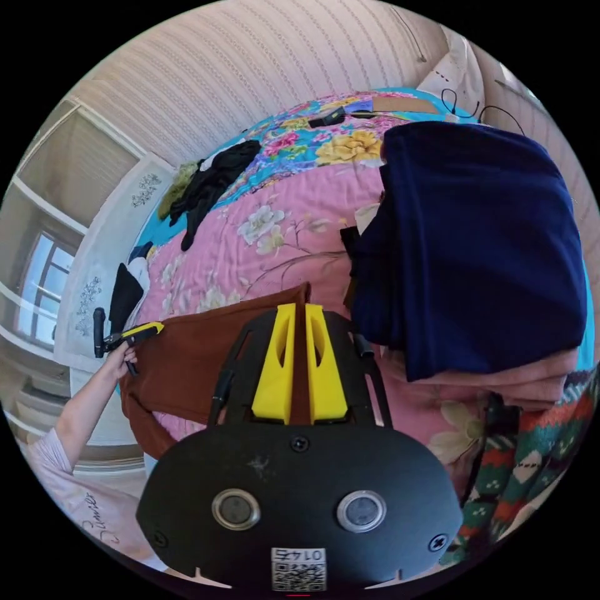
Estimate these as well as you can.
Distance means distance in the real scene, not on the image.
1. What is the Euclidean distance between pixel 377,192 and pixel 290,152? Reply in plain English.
Around 346 mm, point to point.
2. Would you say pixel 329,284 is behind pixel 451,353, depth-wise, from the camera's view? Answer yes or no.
Yes.
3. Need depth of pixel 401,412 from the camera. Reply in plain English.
Maybe 150 mm.
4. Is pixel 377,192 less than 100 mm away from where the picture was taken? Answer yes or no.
No.
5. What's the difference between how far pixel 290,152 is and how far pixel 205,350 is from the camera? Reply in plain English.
by 107 mm
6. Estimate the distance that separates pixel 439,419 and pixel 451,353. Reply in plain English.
Around 121 mm, point to point.
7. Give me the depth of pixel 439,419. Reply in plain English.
I'd say 129 mm.
